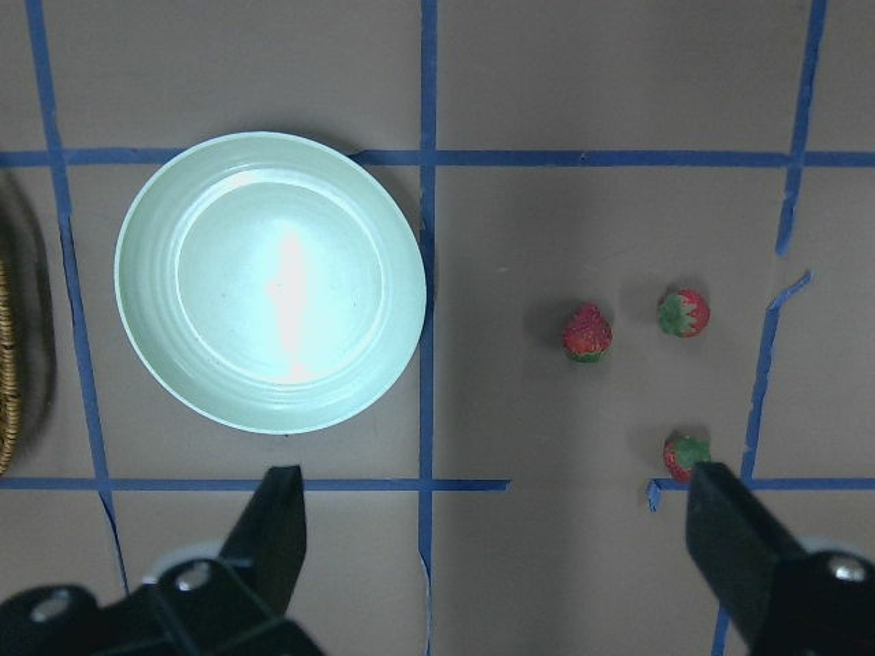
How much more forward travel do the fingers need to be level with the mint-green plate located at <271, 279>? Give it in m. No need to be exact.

roughly 0.27 meters

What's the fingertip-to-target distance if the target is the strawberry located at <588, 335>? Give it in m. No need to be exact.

roughly 0.27 meters

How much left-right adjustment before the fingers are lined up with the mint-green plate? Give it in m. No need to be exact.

left 0.14 meters

